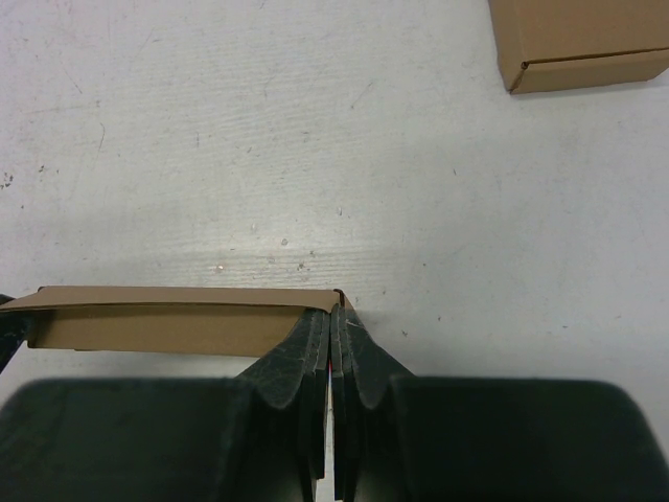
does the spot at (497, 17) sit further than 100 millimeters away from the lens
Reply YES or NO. YES
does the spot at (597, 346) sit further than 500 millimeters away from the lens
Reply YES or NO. NO
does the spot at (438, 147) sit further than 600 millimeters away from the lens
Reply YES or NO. NO
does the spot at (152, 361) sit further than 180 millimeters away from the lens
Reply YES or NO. YES
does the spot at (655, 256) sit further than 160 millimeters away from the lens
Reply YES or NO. YES
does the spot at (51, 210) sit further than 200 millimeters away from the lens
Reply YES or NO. YES
